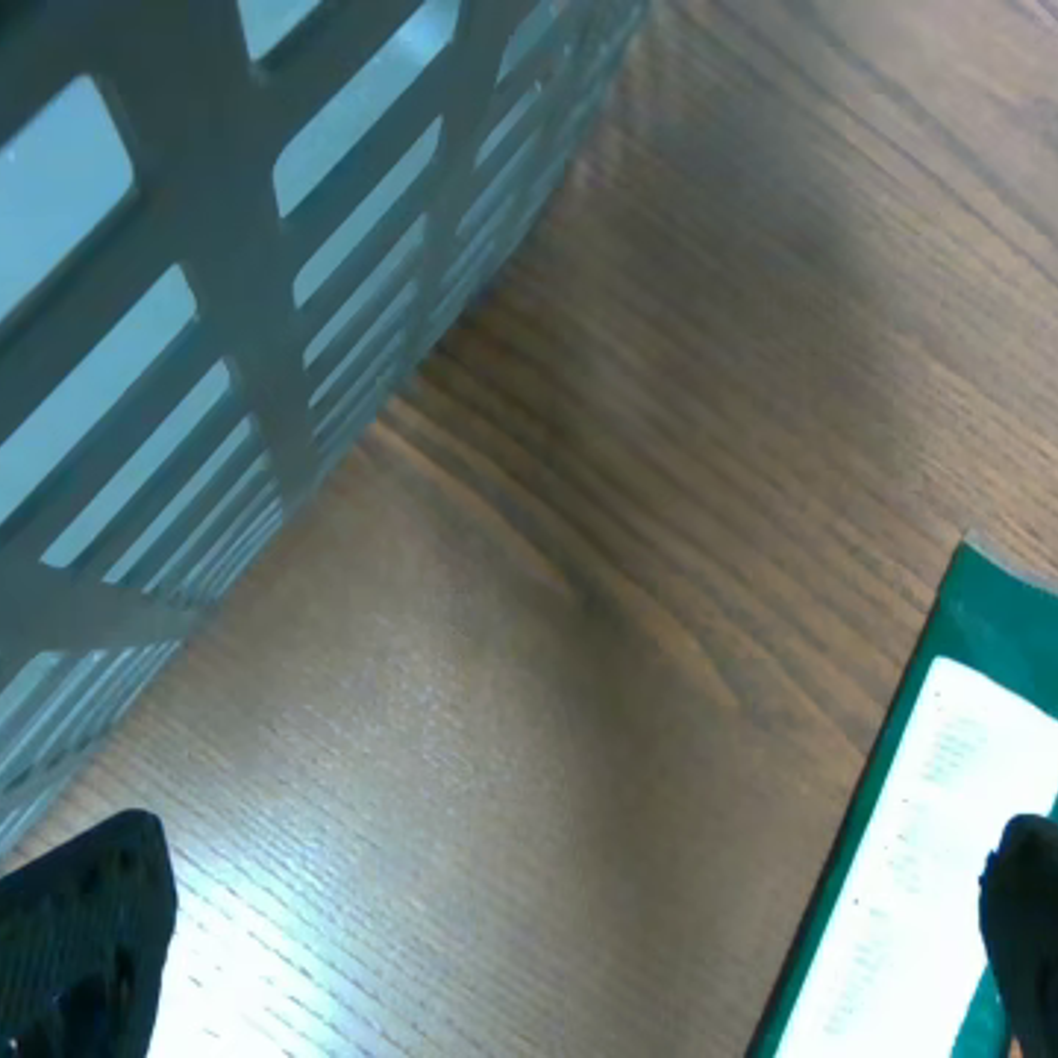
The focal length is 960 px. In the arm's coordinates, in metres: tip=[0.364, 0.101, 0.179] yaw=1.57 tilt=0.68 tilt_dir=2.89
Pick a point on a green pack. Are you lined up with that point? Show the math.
Green pack: pixel (1050, 721)
Spot straight below the gripper: (437, 773)
Error right in the picture ≈ 0.194 m
Error up in the picture ≈ 0.016 m
Picture right, in the arm's axes = (cos(yaw), sin(yaw)) = (cos(1.57), sin(1.57)) = (0.001, 1.000)
Picture up, in the arm's axes = (-sin(yaw), cos(yaw)) = (-1.000, 0.001)
Move = error right × picture right + error up × picture up = 0.194 × (0.001, 1.000) + 0.016 × (-1.000, 0.001) = (-0.016, 0.194) m
New position = tip + move = (0.364, 0.101) + (-0.016, 0.194) = (0.348, 0.295) m
Length of the move = √((-0.016)² + 0.194²) = 0.195 m
Lined up (within 0.02 m)? 0.195 ≥ 0.02, so no
